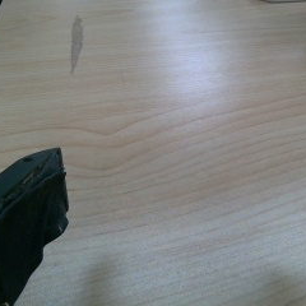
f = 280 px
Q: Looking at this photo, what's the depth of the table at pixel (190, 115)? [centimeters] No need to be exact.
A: about 16 centimeters
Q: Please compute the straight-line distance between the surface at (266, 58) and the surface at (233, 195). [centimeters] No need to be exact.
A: about 13 centimeters
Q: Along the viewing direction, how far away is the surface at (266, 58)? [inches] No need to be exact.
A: about 8 inches
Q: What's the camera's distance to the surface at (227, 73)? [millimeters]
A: about 188 millimeters
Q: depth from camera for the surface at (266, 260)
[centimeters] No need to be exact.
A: about 11 centimeters
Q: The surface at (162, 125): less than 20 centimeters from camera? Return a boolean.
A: true
